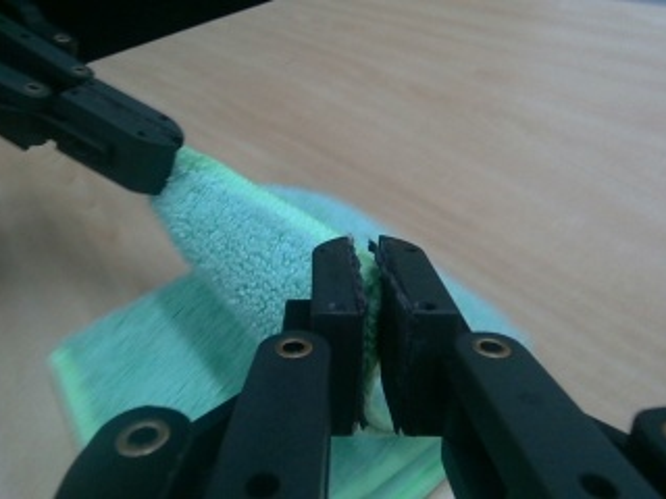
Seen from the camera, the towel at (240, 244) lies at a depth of 13.8 cm.
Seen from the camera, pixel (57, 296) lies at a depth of 21.6 cm.
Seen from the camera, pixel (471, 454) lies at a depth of 6.7 cm.
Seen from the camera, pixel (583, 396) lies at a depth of 15.6 cm.
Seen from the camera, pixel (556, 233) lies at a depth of 21.4 cm.
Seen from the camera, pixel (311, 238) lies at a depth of 13.1 cm.
